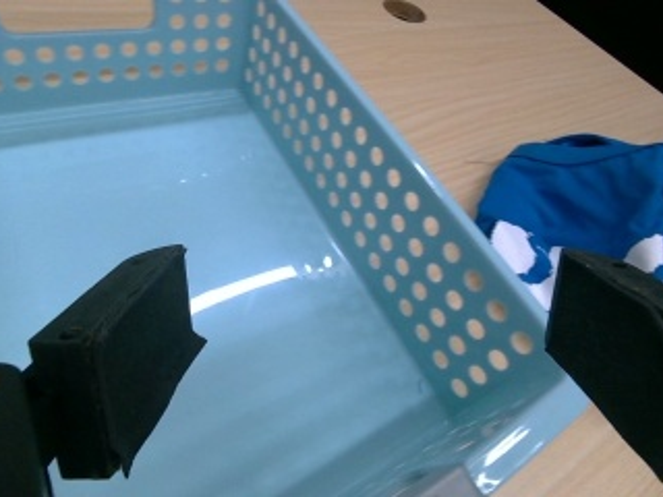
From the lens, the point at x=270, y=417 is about 20 cm away.
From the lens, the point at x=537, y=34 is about 55 cm away.
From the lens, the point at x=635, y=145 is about 28 cm away.
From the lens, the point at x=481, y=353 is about 19 cm away.
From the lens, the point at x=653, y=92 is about 53 cm away.
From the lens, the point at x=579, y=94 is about 48 cm away.
